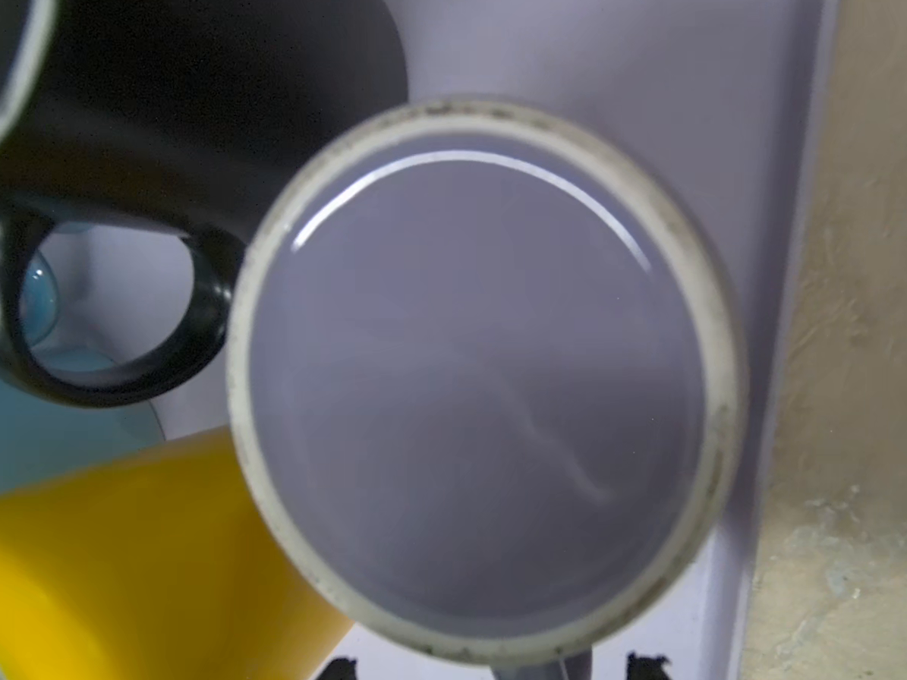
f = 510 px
After trading the spots of the black mug near (38,91) and the lavender-grey mug near (488,376), which way would the lavender-grey mug near (488,376) have moved in the picture, left or right?
Options: right | left
Answer: left
To find the lavender-grey mug near (488,376) in the image after spotting the black mug near (38,91), should I look right or left?
Options: right | left
Answer: right
